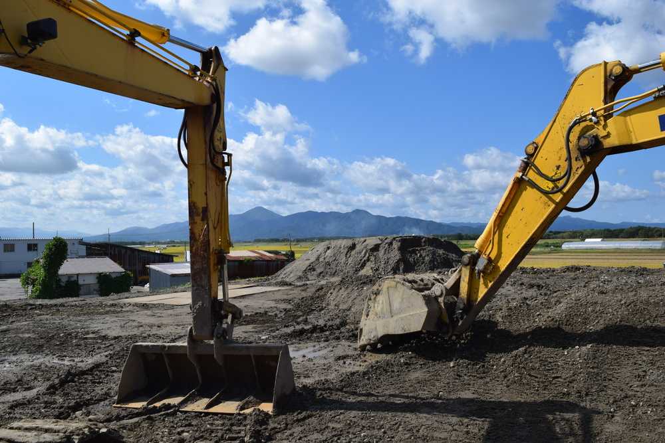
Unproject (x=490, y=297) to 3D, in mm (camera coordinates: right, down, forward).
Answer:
(2117, 1025, 7238)

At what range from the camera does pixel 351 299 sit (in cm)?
1455

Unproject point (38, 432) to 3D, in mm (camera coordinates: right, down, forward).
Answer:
(-2082, 1500, 3830)

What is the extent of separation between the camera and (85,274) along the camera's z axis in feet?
108

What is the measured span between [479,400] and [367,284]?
9.49 metres

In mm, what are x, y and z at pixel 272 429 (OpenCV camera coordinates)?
(-579, 2026, 5258)

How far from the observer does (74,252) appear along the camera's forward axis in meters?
48.6

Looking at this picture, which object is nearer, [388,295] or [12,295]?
[388,295]

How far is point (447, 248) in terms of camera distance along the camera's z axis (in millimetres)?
24281

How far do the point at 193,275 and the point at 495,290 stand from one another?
155 inches

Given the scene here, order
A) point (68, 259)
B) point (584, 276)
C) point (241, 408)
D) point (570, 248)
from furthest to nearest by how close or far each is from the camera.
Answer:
1. point (570, 248)
2. point (68, 259)
3. point (584, 276)
4. point (241, 408)

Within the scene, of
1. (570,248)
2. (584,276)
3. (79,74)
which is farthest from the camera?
(570,248)

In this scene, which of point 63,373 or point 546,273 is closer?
point 63,373

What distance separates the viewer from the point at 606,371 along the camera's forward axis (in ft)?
20.8

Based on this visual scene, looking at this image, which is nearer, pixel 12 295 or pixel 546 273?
pixel 546 273

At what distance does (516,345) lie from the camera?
300 inches

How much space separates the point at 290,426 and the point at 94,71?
3.80 metres

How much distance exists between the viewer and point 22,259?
1972 inches

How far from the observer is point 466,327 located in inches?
296

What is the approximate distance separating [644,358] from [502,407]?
6.91ft

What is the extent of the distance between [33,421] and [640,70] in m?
6.89

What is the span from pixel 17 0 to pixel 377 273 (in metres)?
18.3

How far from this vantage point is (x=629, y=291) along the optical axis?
8797 millimetres
